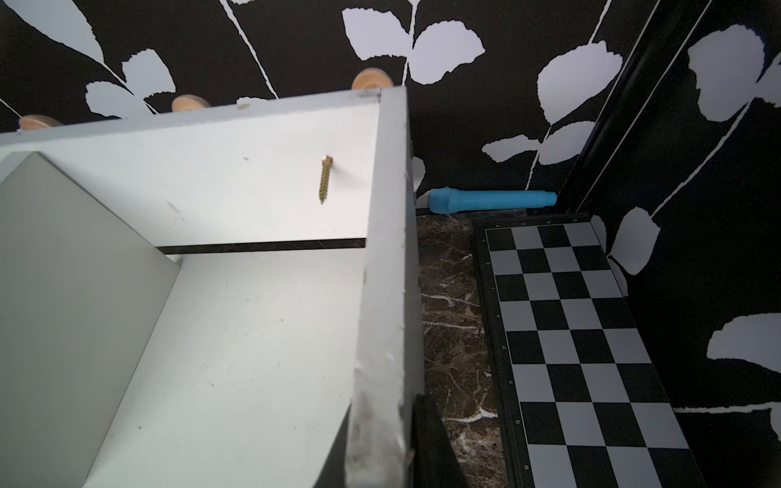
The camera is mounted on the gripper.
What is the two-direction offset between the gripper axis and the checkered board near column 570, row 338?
The in-plane displacement from the gripper axis to the checkered board near column 570, row 338 amounts to 9.0 inches right and 6.4 inches down.

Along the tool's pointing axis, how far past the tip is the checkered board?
Counting only the direction the gripper points, the checkered board is ahead of the jaw tips by 8.1 inches.

